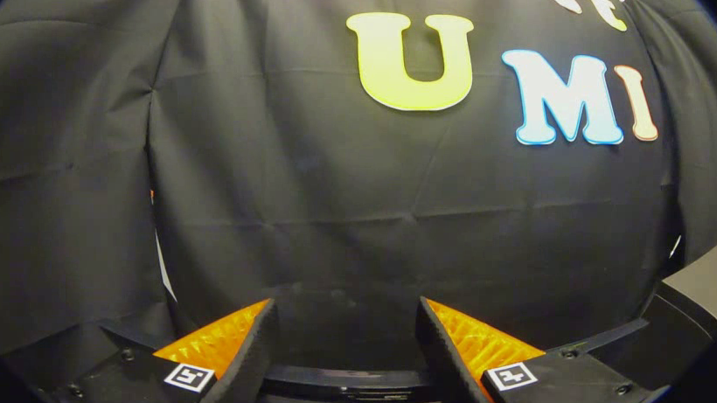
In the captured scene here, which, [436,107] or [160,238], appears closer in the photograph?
[160,238]

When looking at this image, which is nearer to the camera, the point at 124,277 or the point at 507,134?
the point at 124,277

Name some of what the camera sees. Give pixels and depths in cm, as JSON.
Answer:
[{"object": "black cloth wall", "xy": [345, 201], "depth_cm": 63.3}]

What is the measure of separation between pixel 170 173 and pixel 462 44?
2.578 feet

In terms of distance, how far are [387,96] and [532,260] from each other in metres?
0.605

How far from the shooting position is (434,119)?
630 mm

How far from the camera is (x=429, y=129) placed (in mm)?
633

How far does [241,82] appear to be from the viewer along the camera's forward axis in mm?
560

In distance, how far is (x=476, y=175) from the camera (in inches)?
25.04

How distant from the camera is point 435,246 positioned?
0.656 metres

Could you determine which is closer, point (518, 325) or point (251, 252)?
point (251, 252)

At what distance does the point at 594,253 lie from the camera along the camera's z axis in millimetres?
616

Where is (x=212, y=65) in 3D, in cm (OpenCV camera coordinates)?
(-33.9, -36.3, 53.3)

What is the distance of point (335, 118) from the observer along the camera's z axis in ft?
2.015

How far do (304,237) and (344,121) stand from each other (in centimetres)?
31.3

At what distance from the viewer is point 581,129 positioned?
57.9 cm

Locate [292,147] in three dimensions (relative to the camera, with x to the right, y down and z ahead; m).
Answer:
(-0.145, -0.136, 0.607)

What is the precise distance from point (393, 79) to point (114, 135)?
645 mm
